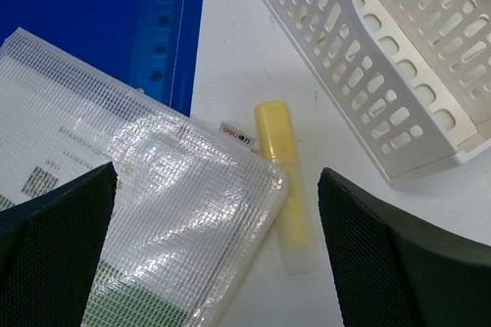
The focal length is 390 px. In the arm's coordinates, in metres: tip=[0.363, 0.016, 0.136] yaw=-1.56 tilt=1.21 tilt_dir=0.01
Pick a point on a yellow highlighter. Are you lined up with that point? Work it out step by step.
Yellow highlighter: pixel (277, 155)
Spot straight below the gripper: (221, 207)
Offset right in the picture ~ 0.037 m
Offset up in the picture ~ 0.037 m
Picture right, in the arm's axes = (cos(yaw), sin(yaw)) = (cos(-1.56), sin(-1.56)) = (0.011, -1.000)
Picture up, in the arm's axes = (-sin(yaw), cos(yaw)) = (1.000, 0.011)
Move = offset right * picture right + offset up * picture up = 0.037 * (0.011, -1.000) + 0.037 * (1.000, 0.011) = (0.037, -0.037) m
Target = tip + move = (0.363, 0.016) + (0.037, -0.037) = (0.400, -0.021) m
Distance to move = sqrt(0.037**2 + (-0.037)**2) = 0.052 m
Lined up (within 0.02 m)? 0.052 >= 0.02, so no
